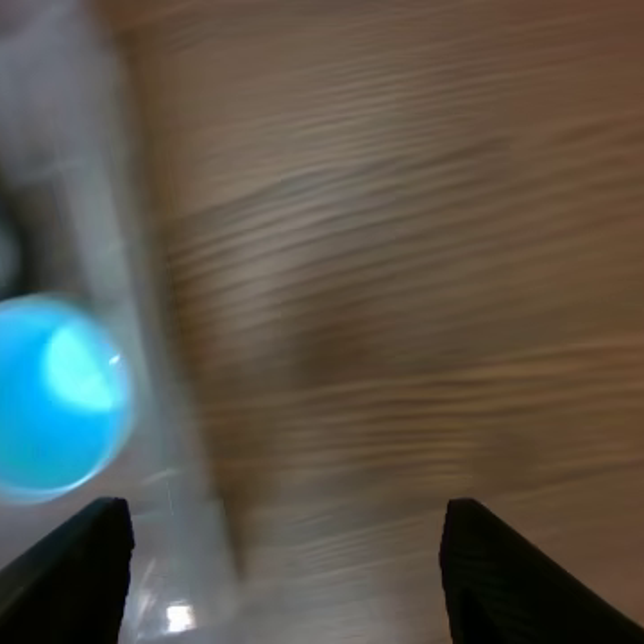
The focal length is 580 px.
Which way is the blue bowl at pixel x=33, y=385 from the fingertips, left or right, and how far? (in centimeters)
Left by 11.2cm
How deep is the blue bowl relative to the fingertips, in the gripper's pointing direction? (in centimeters)
Approx. 15.6cm
